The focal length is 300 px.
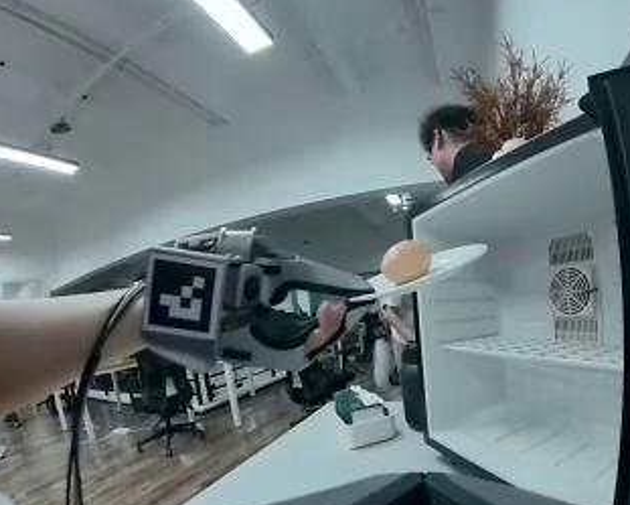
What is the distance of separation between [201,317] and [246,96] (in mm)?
3749

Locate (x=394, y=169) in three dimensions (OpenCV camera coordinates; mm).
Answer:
(680, -776, 2797)

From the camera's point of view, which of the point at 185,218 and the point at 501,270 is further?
the point at 185,218

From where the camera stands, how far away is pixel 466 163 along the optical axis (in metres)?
0.807

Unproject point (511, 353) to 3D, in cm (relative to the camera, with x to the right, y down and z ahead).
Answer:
(26.1, 13.2, 34.0)

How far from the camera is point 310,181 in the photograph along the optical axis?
3.174m

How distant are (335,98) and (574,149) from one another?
3.306 meters

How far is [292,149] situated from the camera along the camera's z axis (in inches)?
131.37

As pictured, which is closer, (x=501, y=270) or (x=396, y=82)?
(x=501, y=270)

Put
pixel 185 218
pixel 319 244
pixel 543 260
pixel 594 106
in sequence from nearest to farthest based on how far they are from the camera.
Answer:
pixel 594 106 < pixel 543 260 < pixel 185 218 < pixel 319 244

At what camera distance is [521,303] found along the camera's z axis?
19.75 inches

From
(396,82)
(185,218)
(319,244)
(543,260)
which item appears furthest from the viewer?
(319,244)

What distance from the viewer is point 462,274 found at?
1.807 ft

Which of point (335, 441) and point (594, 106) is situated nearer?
point (594, 106)

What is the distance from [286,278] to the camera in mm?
278

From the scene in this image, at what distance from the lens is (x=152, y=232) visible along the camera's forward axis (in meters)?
4.217

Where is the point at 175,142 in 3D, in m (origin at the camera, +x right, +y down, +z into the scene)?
(-1.837, -1.425, 4.176)

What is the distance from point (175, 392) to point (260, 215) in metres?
1.897

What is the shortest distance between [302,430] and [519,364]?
604 mm

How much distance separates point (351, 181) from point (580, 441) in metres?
2.848

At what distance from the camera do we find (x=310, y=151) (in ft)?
10.597

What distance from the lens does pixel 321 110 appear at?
10.686 ft

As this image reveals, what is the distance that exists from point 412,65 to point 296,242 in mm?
3006
